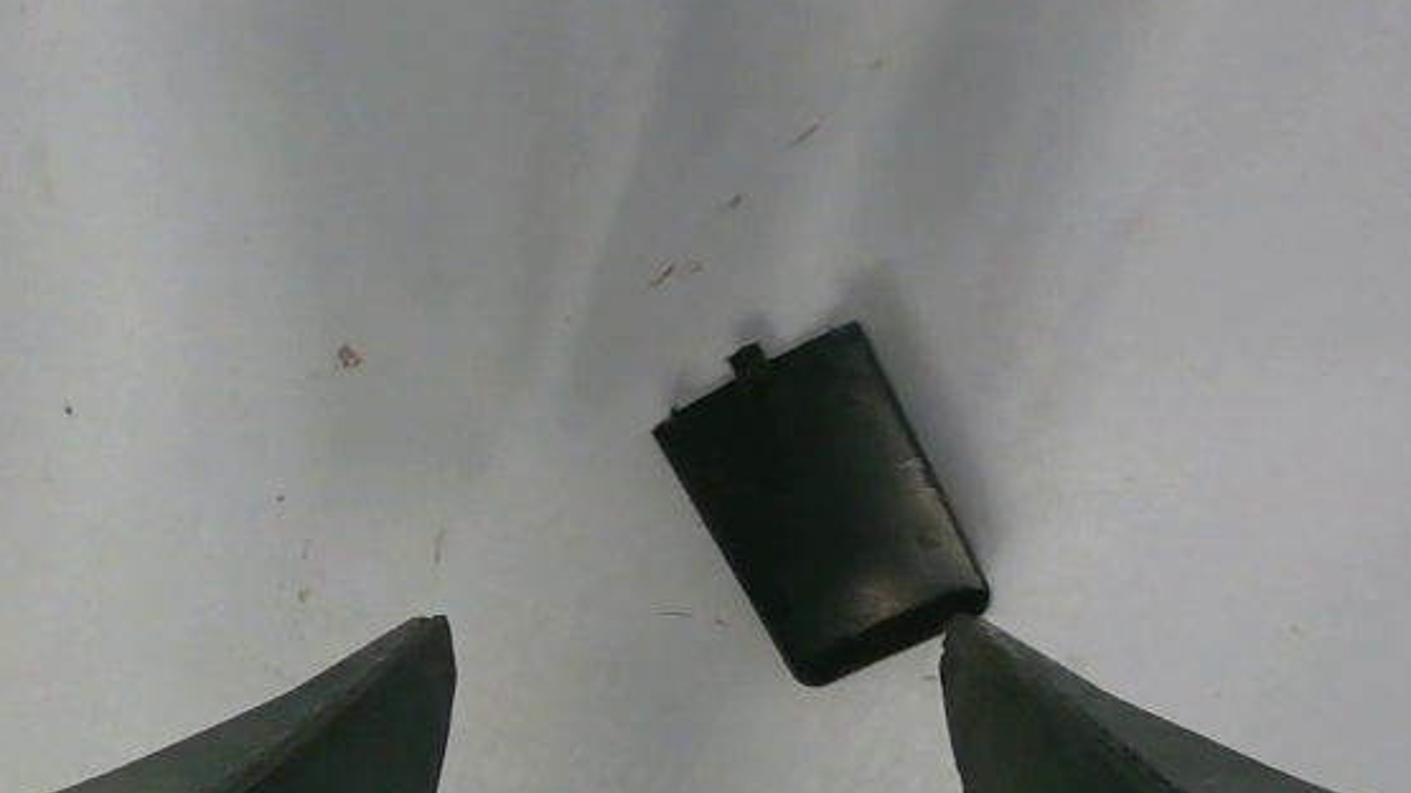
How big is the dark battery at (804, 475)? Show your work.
True size ≈ 6.0 cm
Opposite edges: (742, 348), (892, 654)
Size in pixels = sqrt((892 - 742)^2 + (654 - 348)^2) = 341 px
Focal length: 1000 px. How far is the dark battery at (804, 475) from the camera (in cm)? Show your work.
Distance = focal length * true size / size in pixels = 1000 * 6.0 / 341 = 17.6 cm
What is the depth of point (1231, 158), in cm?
15.3
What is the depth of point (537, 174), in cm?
16.0
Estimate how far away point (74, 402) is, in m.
0.177
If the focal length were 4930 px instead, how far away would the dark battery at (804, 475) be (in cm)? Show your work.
Distance = focal length * true size / size in pixels = 4930 * 6.0 / 341 = 86.7 cm
